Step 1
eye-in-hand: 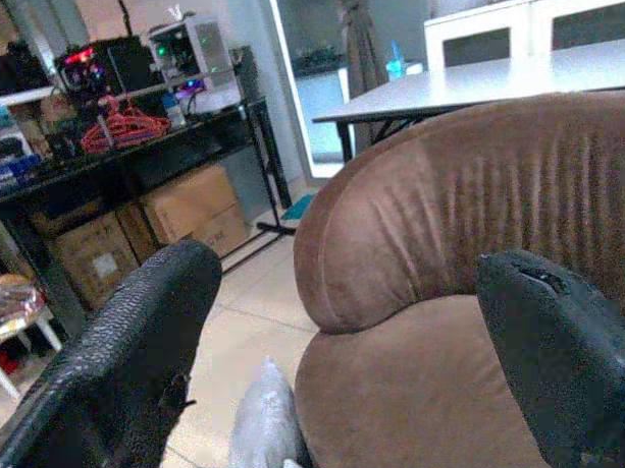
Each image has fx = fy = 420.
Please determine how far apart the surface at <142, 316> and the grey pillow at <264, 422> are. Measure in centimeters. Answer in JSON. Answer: {"estimate_cm": 69.3}
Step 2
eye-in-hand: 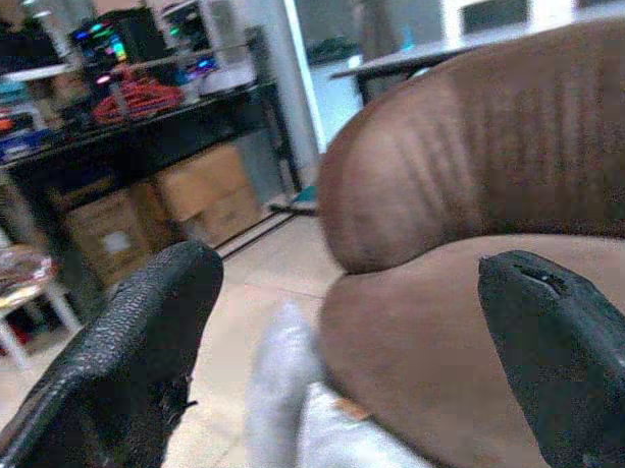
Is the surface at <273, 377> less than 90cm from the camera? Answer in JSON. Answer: {"estimate": true}
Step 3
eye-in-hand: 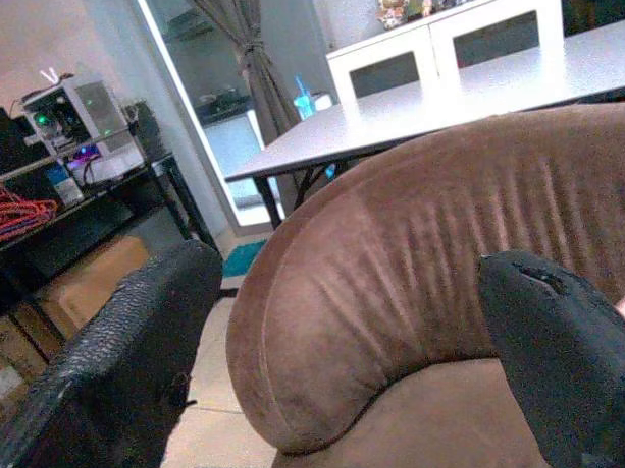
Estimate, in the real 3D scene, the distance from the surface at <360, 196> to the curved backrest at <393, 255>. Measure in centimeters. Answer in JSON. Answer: {"estimate_cm": 11.7}
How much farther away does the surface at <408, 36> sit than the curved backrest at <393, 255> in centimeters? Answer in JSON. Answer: {"estimate_cm": 63.9}
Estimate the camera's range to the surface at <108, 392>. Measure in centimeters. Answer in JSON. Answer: {"estimate_cm": 5.9}
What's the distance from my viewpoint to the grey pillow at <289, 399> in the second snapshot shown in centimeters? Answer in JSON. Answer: {"estimate_cm": 59.2}
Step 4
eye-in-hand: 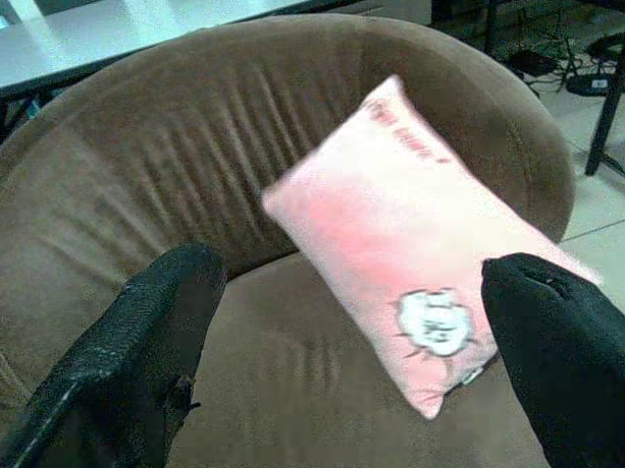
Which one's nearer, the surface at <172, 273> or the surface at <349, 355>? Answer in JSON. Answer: {"estimate": "surface at <172, 273>"}
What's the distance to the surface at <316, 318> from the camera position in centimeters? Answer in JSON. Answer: {"estimate_cm": 61.2}
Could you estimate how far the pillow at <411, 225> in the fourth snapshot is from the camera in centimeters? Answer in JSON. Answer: {"estimate_cm": 52.1}
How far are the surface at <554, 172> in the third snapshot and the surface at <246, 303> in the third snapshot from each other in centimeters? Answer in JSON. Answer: {"estimate_cm": 51.1}
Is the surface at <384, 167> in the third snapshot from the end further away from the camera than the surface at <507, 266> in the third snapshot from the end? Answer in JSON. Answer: {"estimate": true}
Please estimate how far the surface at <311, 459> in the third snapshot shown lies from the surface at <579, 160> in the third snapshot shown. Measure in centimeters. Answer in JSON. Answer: {"estimate_cm": 60.5}
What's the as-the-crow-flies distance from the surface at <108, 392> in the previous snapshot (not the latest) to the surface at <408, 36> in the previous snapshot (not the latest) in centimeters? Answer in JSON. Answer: {"estimate_cm": 147.9}
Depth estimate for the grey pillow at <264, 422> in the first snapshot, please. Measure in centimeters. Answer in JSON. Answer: {"estimate_cm": 68.9}
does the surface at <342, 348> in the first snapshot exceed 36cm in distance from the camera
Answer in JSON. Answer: {"estimate": true}
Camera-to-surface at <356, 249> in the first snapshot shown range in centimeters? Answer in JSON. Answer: {"estimate_cm": 80.0}
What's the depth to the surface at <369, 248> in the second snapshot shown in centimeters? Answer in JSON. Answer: {"estimate_cm": 78.4}
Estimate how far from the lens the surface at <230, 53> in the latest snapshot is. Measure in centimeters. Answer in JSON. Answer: {"estimate_cm": 63.9}
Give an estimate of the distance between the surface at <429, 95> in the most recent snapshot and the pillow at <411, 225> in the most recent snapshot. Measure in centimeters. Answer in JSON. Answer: {"estimate_cm": 20.7}
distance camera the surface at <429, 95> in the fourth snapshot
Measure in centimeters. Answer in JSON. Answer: {"estimate_cm": 59.4}
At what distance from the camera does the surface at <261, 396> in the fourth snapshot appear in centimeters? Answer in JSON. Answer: {"estimate_cm": 53.3}
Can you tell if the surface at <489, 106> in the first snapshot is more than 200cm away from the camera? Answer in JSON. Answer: {"estimate": false}
